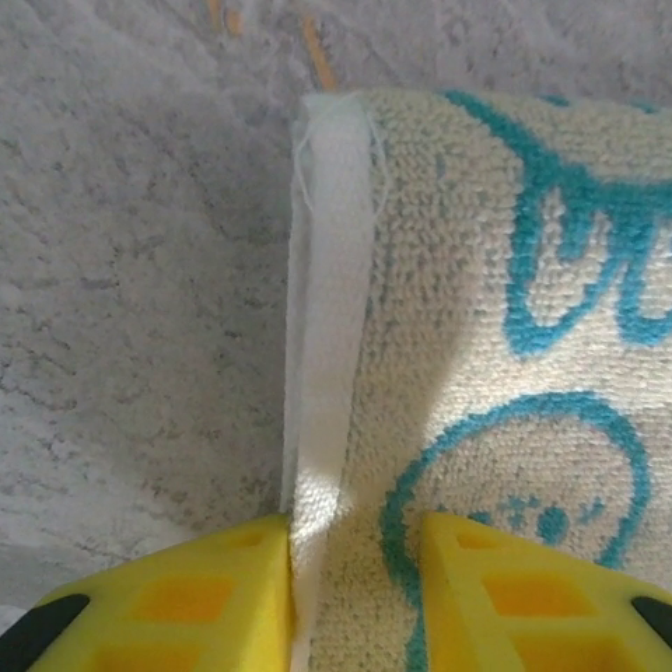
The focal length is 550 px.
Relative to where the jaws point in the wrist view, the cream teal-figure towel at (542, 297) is 42 millimeters up.
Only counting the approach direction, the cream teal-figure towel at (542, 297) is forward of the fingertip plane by 6 millimeters.
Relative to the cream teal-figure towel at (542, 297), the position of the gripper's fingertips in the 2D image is lower.
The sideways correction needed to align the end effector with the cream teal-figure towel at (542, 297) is 26 millimeters right.
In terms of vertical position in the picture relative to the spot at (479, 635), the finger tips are further up.
